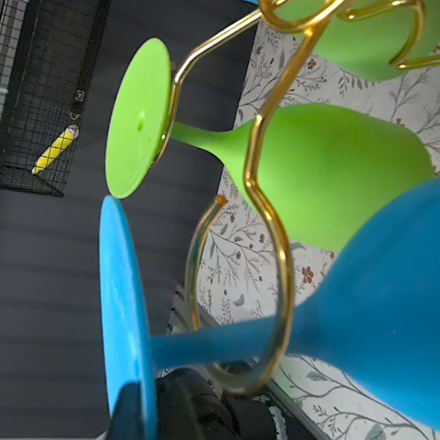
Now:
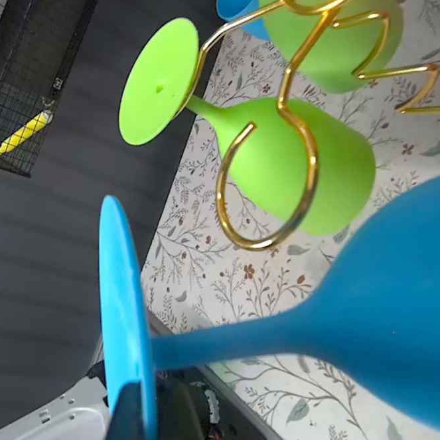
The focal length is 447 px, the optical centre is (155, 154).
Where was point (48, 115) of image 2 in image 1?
[73, 130]
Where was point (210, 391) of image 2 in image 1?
[276, 407]
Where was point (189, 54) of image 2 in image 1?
[162, 85]
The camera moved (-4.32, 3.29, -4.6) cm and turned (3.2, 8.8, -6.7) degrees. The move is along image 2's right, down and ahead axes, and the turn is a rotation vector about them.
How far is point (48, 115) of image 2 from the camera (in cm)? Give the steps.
In image 1: (73, 130)
Lens distortion: small
Corrected for the turn = (73, 130) rotated by (-3.2, -8.8, 6.7) degrees = (2, 141)
Disparity in x = 2 - 48 = -46 px
Pixels from centre = 2 - 155 = -153 px
Depth = (focal length × move right - pixels from centre × move ahead) / disparity = (447 × (-4.32) - (-153) × (-4.6)) / (-46) = (-1931.04 - 703.8) / (-46) = -2634.84 / (-46) = 57.3 cm
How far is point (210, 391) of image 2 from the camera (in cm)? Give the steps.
In image 1: (276, 407)
Lens distortion: small, but non-square pixels can throw off triangulation
Estimated depth ≈ 55.3 cm
